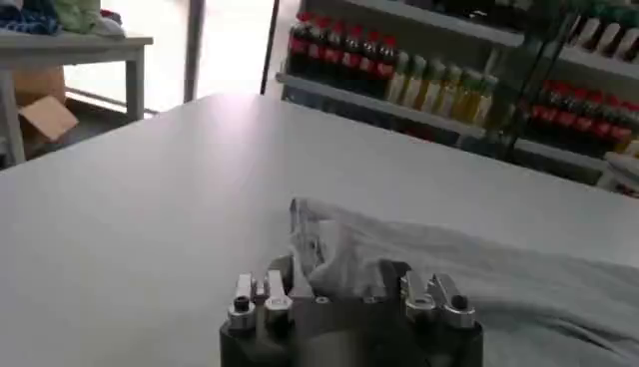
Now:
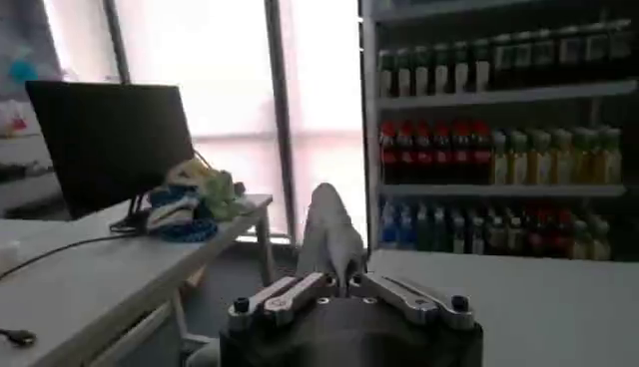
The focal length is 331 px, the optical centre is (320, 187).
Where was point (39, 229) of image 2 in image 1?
out of view
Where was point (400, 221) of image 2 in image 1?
hidden
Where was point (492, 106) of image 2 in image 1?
[411, 31]
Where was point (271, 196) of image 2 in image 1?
[152, 37]
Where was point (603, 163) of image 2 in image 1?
[477, 104]
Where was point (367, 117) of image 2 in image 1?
out of view
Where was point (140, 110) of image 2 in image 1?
out of view
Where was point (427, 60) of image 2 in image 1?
out of view
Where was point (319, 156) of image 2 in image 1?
[231, 37]
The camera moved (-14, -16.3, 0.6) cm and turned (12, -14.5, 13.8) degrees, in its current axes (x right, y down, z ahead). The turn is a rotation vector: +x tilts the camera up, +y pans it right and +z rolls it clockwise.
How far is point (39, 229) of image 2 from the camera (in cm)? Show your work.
Match in image 1: out of view, so can't triangulate
Depth by eye ≈ 101.3 cm
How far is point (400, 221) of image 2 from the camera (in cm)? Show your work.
Match in image 1: hidden, so can't triangulate
Depth by eye ≈ 146.0 cm
